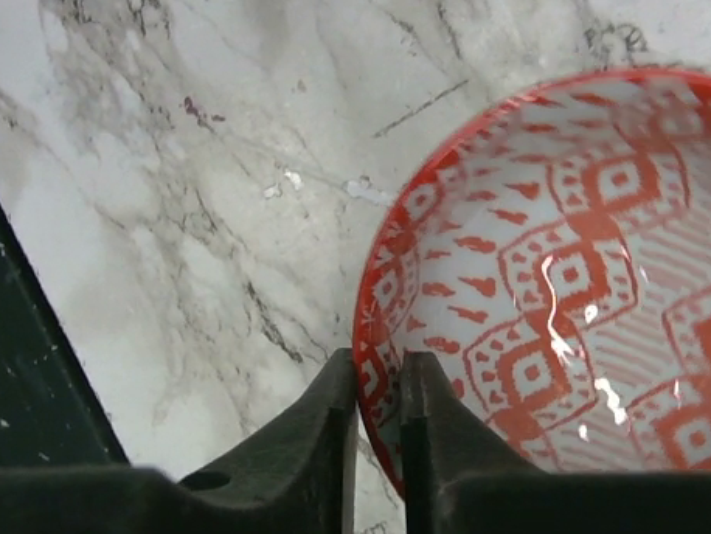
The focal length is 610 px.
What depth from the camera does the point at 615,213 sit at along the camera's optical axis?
0.487ft

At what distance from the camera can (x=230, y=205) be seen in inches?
7.77

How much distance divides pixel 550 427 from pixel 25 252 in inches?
6.93

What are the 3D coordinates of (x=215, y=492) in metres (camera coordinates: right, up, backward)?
(-0.015, -0.025, -0.068)

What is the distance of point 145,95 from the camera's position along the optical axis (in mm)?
199

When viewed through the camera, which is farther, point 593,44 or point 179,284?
point 179,284

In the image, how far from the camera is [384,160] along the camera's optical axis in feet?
0.612

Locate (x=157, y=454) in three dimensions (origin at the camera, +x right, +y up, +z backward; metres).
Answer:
(-0.067, -0.064, -0.211)

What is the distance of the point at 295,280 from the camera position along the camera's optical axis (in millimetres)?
196

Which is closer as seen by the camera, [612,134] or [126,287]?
[612,134]

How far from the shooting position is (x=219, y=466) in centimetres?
8.1

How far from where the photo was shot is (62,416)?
217 millimetres

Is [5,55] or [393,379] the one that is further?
[5,55]

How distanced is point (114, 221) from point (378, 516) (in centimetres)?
12.9

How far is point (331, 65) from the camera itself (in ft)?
0.613

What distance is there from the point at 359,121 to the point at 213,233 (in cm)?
5.8

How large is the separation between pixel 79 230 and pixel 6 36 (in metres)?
0.065

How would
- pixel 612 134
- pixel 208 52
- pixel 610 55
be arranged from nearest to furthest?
pixel 612 134 → pixel 610 55 → pixel 208 52

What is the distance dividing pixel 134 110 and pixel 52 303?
0.070 meters

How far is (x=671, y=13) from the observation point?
0.547 feet

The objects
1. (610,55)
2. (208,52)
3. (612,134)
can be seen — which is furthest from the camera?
(208,52)

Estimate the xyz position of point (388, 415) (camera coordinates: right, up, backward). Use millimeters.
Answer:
(8, -33, -137)

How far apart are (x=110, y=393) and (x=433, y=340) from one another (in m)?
0.120
